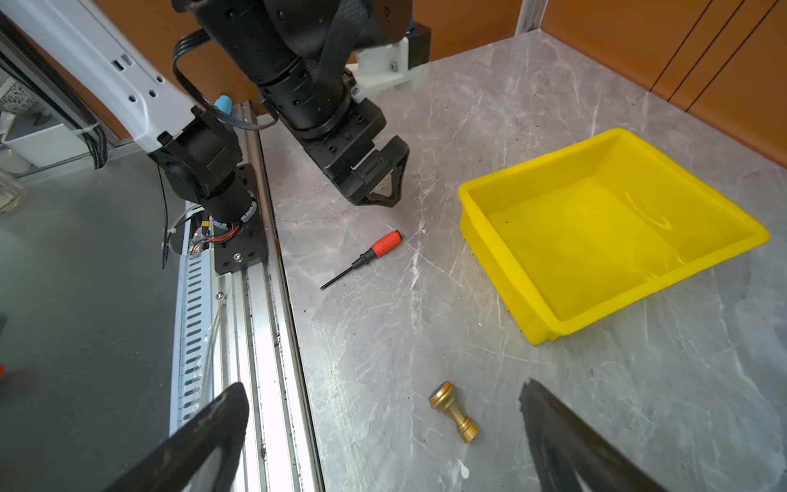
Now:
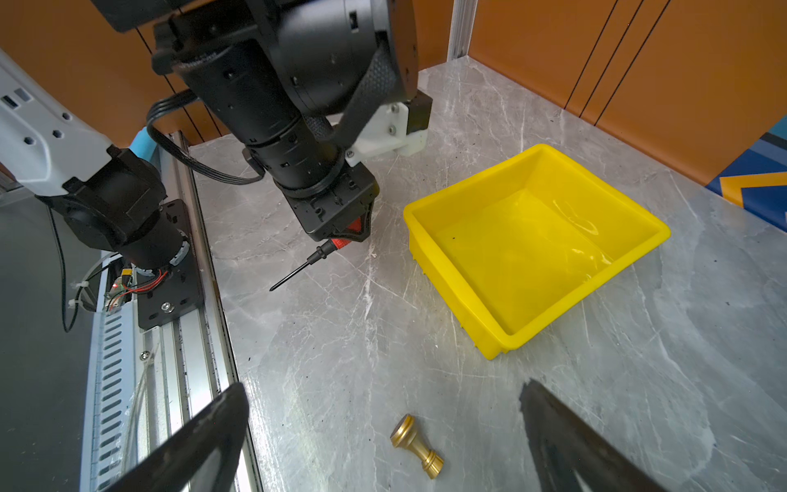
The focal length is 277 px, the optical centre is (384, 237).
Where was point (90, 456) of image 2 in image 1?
[178, 370]
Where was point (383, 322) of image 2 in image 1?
[428, 295]
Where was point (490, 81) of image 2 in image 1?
[563, 58]
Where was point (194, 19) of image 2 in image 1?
moved
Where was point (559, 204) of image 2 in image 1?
[630, 196]
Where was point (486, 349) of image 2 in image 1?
[531, 333]
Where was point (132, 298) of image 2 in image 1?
[209, 246]
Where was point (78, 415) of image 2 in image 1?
[169, 336]
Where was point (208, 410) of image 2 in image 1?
on the gripper
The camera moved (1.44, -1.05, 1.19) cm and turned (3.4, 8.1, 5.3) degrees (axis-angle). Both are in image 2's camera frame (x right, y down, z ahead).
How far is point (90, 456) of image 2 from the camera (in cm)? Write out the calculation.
In image 1: (178, 370)
Lens distortion: small, but non-square pixels can throw off triangulation
Estimated depth ~ 25.9 cm
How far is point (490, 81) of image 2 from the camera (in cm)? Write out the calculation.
In image 1: (563, 58)
Lens distortion: small, but non-square pixels can throw off triangulation
Estimated depth ~ 66.2 cm
